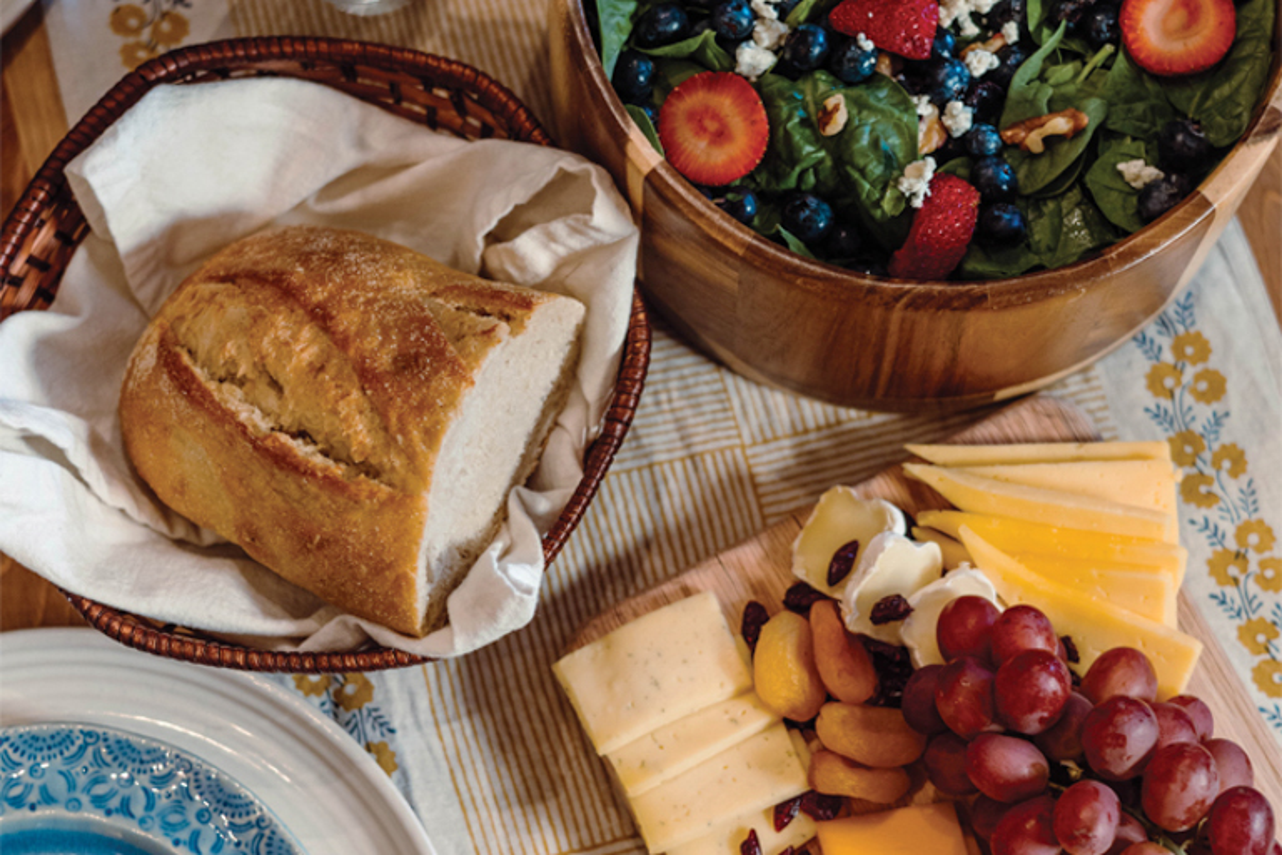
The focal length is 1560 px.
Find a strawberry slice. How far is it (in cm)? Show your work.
Pixel: (713, 127)
Endpoints: (713, 72), (713, 186)
Size in the image = 186 − 72 = 114 px
Physical size ≈ 3.3 cm
Depth = focal length × physical size ÷ size in the image = 1560 × 3.3 ÷ 114 = 45.2 cm
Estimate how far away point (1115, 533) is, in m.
0.459
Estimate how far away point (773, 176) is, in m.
0.468
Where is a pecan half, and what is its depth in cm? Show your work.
Pixel: (1045, 129)
Endpoints: (1002, 141), (1089, 117)
Size in the image = √((1089 − 1002)² + (141 − 117)²) = 90 px
Physical size ≈ 2.7 cm
Depth = focal length × physical size ÷ size in the image = 1560 × 2.7 ÷ 90 = 46.8 cm
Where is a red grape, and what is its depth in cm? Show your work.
Pixel: (1119, 737)
Endpoints: (1105, 779), (1132, 698)
Size in the image = √((1132 − 1105)² + (779 − 698)²) = 85 px
Physical size ≈ 2.1 cm
Depth = focal length × physical size ÷ size in the image = 1560 × 2.1 ÷ 85 = 38.5 cm
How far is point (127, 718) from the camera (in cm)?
46.4
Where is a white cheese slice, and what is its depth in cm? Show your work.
Pixel: (653, 672)
Endpoints: (575, 707), (733, 637)
Size in the image = √((733 − 575)² + (707 − 637)²) = 173 px
Physical size ≈ 5.1 cm
Depth = focal length × physical size ÷ size in the image = 1560 × 5.1 ÷ 173 = 46.0 cm
